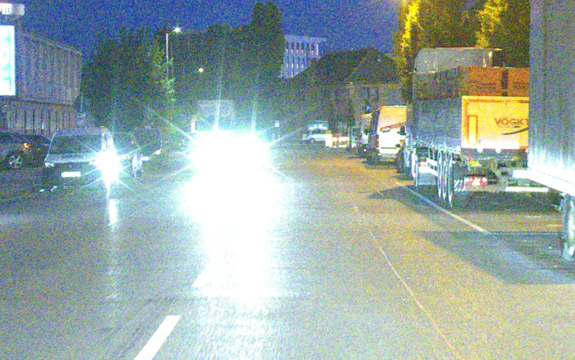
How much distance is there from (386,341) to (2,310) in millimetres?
4259

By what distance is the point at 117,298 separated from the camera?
16.0 meters

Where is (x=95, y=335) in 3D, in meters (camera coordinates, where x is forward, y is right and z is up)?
(12.95, -1.41, -1.14)

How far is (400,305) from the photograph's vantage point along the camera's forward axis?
15.0 meters

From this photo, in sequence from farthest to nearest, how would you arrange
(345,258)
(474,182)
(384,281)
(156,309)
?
1. (474,182)
2. (345,258)
3. (384,281)
4. (156,309)

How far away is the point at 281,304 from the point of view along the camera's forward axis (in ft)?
49.6

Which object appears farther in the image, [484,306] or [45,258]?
[45,258]

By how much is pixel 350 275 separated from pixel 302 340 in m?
5.81

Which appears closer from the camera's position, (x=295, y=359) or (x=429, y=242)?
(x=295, y=359)

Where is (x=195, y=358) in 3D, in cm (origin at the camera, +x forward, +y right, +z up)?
(1152, -61, -117)

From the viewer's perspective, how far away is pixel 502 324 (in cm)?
1362

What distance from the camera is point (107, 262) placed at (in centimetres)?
2055

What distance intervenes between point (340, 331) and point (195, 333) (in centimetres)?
108

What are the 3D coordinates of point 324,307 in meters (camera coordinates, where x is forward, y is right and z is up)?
(14.79, 0.32, -1.08)

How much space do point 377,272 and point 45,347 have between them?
689 cm

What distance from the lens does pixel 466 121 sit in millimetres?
34947

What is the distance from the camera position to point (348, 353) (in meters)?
11.7

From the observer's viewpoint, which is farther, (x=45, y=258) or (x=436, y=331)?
(x=45, y=258)

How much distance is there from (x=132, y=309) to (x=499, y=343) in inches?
148

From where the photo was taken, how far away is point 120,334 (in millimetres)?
12937

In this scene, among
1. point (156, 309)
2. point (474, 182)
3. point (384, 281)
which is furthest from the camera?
point (474, 182)

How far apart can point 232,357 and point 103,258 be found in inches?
401

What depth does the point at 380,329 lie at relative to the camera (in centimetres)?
1324
